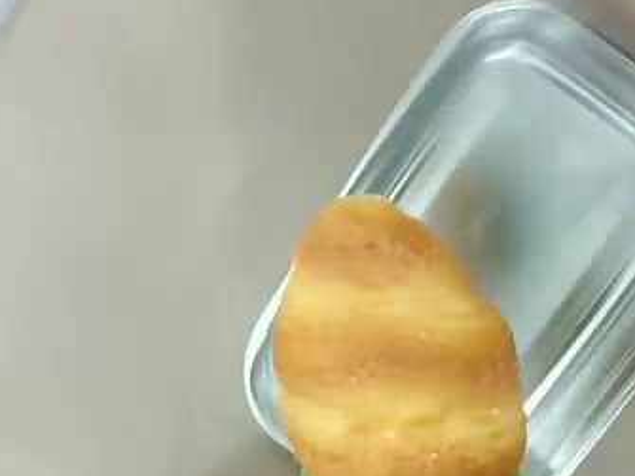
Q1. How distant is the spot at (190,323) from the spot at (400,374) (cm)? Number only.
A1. 21.6

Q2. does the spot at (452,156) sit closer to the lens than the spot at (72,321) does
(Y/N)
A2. Y.

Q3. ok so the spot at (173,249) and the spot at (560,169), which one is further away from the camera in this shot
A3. spot at (173,249)

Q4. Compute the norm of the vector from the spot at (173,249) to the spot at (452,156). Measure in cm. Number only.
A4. 13.1

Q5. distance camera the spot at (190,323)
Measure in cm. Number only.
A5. 31.5

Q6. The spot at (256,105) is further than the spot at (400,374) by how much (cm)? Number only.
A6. 17.8

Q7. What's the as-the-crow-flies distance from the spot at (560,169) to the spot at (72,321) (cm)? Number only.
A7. 23.9

